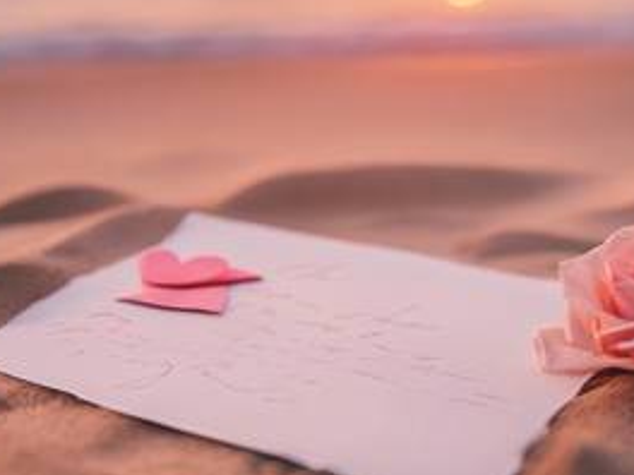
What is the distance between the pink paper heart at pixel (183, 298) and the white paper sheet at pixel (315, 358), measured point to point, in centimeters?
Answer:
6.7 centimeters
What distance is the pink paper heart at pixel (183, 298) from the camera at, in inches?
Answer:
21.5 inches
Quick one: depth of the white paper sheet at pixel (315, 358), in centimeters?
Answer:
50.5 centimeters
